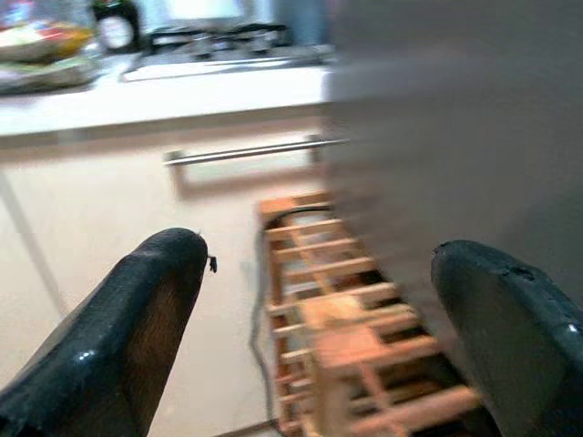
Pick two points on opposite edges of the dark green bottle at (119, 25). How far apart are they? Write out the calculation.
Real size ≈ 7.9 cm
Endpoints: (98, 27), (138, 24)
Size in the image = √((138 - 98)² + (27 - 24)²) = 40 px
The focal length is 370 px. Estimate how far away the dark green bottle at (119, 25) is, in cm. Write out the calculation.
Distance = focal length · real size / size in the image = 370 · 7.9 / 40 = 73.1 cm
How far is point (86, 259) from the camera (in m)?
0.47
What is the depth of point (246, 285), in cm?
56.2
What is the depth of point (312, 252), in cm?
41.5
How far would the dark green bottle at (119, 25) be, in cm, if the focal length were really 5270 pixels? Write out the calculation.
Distance = focal length · real size / size in the image = 5270 · 7.9 / 40 = 1040.8 cm
